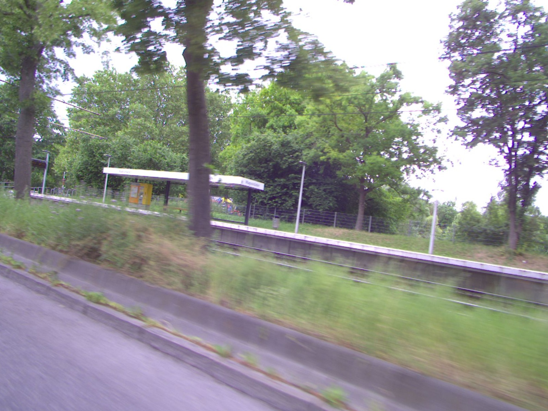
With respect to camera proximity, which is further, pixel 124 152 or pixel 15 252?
pixel 124 152

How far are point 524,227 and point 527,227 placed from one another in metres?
0.17

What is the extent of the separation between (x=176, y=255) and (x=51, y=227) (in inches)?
107

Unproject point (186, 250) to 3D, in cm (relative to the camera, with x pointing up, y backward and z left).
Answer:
(-67, -529, 136)

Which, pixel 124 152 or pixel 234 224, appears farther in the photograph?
pixel 124 152

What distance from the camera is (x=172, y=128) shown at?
4328 centimetres

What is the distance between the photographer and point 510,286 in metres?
12.7

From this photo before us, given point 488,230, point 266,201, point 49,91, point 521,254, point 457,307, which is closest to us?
point 457,307

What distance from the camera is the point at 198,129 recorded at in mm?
6535

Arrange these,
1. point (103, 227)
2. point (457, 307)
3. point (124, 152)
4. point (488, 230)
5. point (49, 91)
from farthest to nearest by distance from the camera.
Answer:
point (124, 152)
point (488, 230)
point (49, 91)
point (457, 307)
point (103, 227)

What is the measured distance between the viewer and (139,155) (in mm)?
35056

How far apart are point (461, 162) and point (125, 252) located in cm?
2235

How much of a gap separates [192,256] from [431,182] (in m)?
22.2

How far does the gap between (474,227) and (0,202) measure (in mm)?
21287

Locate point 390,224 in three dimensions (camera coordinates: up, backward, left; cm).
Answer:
(-188, -3382, -1185)

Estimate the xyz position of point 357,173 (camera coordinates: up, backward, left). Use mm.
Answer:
(2004, -21741, -5394)

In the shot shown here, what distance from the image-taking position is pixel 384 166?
21.0 meters

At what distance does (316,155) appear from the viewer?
2335 cm

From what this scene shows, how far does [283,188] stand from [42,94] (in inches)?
671

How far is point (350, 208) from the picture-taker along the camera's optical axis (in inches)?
1062

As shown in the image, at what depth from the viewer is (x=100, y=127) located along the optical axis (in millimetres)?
43180

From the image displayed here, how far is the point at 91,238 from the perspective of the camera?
17.5 feet

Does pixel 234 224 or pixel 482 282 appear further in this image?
pixel 234 224
